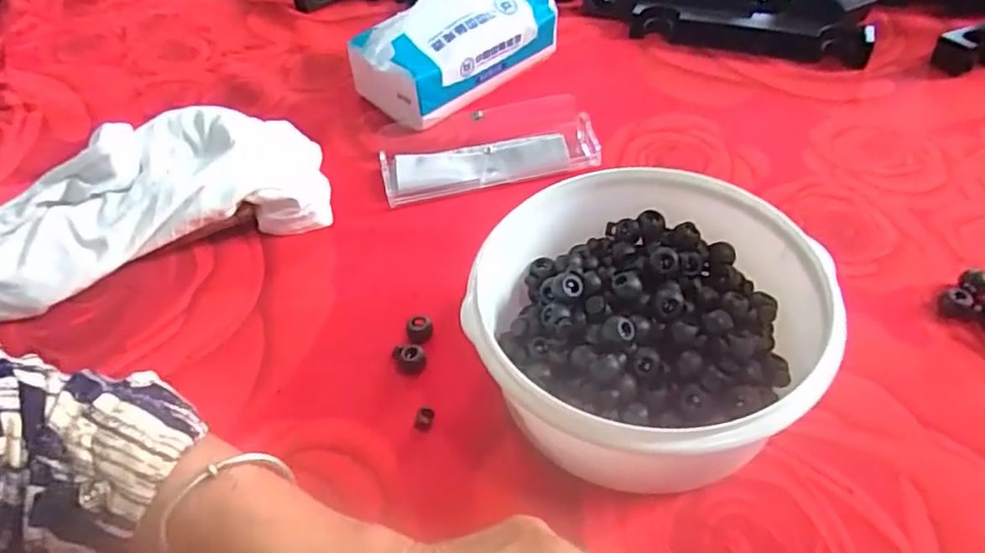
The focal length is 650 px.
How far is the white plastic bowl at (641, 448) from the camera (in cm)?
32.0
